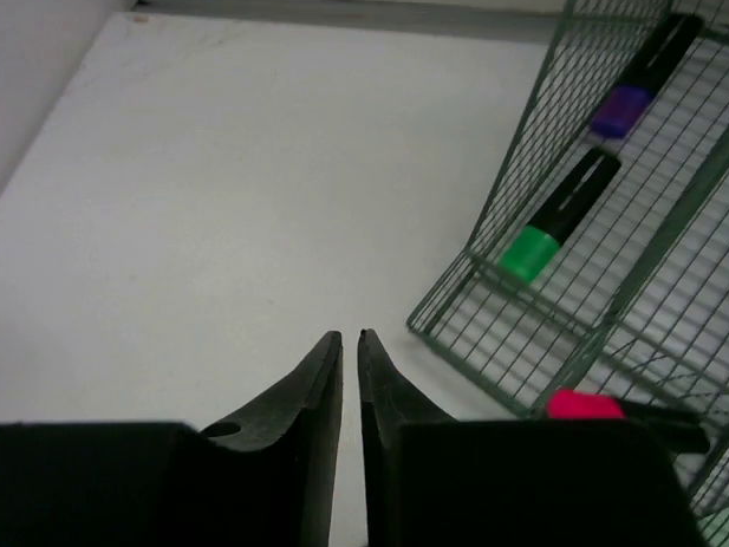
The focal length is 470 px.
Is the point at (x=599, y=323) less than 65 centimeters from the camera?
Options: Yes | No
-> Yes
